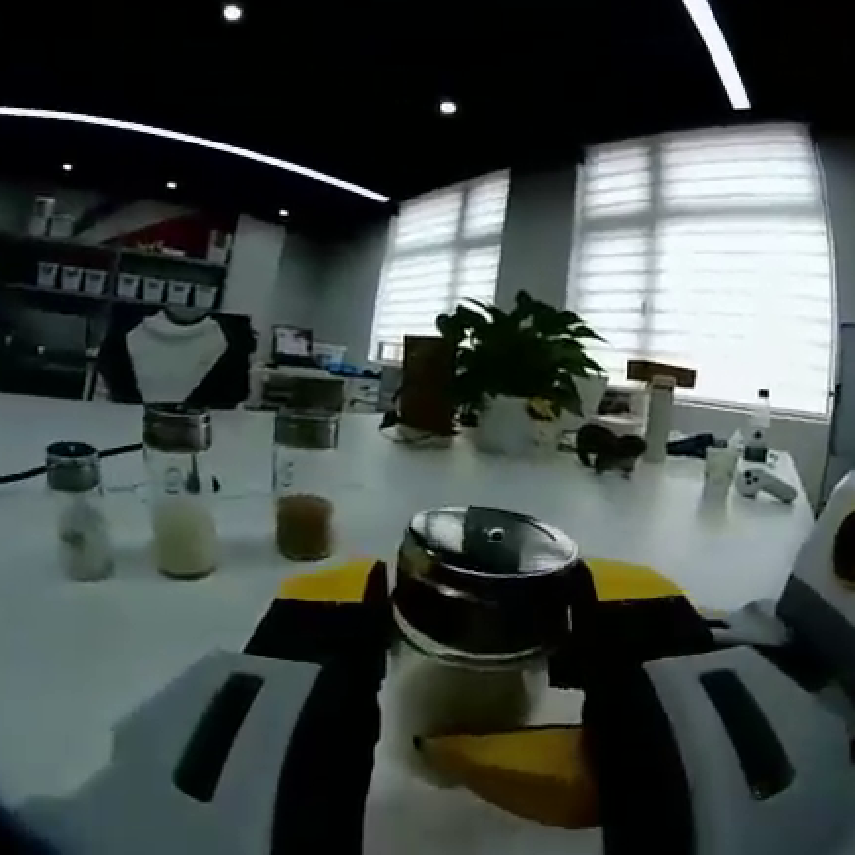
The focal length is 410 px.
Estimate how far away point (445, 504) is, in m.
0.511
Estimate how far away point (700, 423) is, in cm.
199.4
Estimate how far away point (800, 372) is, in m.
1.659
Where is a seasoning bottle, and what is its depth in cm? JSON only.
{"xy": [175, 429], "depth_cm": 21.3}
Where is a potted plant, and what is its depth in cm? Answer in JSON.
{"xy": [523, 360], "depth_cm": 89.3}
